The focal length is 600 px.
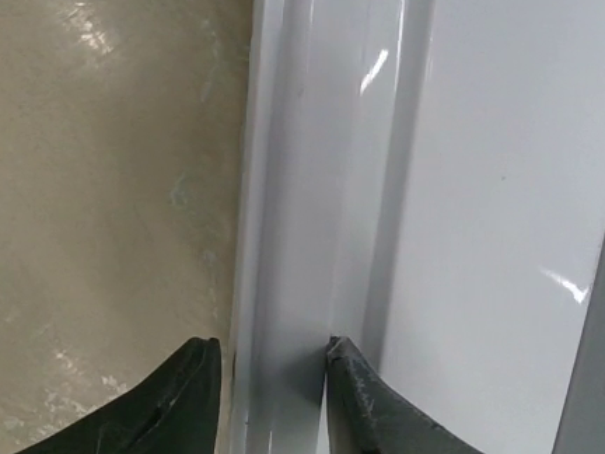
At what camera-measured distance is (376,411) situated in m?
0.09

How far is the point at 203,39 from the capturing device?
26.6cm

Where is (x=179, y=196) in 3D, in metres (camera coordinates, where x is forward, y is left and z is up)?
(0.279, 0.056, 0.014)

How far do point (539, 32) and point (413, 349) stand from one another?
91mm

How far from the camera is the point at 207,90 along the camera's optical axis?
27.1cm

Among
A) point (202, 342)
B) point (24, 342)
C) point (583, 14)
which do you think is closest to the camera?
point (202, 342)

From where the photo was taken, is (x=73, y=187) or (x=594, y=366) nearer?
(x=594, y=366)

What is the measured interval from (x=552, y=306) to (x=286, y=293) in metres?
0.09

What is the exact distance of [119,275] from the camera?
28.0cm

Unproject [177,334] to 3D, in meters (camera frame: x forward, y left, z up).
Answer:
(0.293, 0.061, -0.053)

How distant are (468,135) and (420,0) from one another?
37 mm

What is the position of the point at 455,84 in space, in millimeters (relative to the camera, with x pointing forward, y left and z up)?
(158, -40, 37)

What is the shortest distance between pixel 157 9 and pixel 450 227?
6.56 inches

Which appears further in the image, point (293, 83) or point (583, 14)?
point (583, 14)

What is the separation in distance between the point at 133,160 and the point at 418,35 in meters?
0.16

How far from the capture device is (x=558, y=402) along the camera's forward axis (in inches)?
7.27

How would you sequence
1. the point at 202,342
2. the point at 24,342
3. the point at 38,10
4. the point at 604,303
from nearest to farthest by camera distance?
the point at 202,342, the point at 604,303, the point at 38,10, the point at 24,342

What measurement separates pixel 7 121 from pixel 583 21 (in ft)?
0.72

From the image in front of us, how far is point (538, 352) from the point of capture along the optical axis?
0.18 meters

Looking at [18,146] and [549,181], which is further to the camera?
[18,146]

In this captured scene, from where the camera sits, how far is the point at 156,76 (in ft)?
0.87

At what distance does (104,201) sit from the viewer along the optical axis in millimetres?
271

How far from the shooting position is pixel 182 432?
0.10 metres
